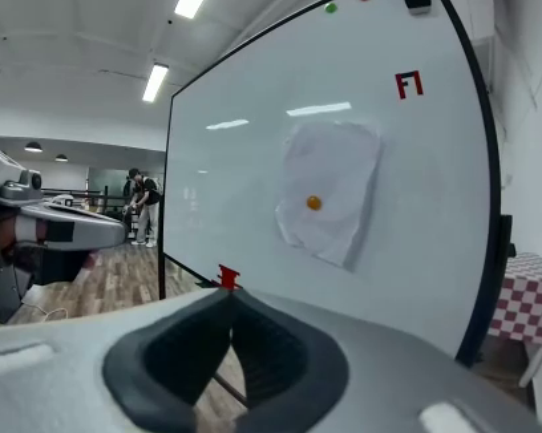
est. distance the point at 401,225 to the sheet seen at 332,186:
16 centimetres
the point at 92,246 depth:
14 centimetres
depth at the point at 153,137:
391 centimetres
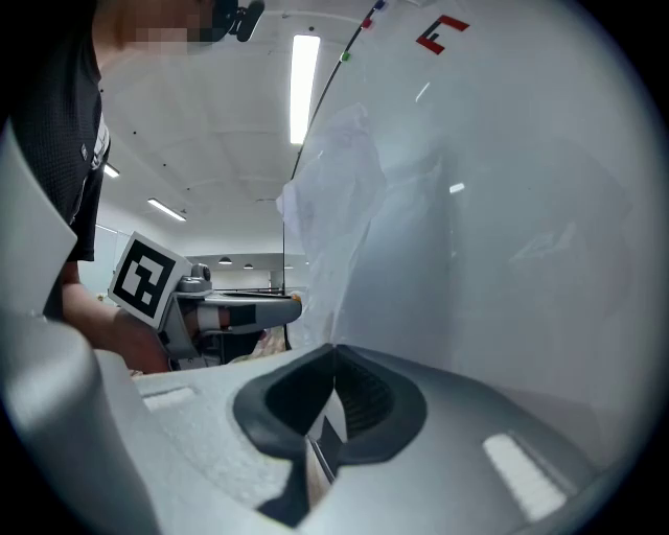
est. distance the point at 469,352 to the point at 417,343:
4 centimetres
the point at 417,343 depth:
11 centimetres
depth at the point at 469,352:
7 centimetres
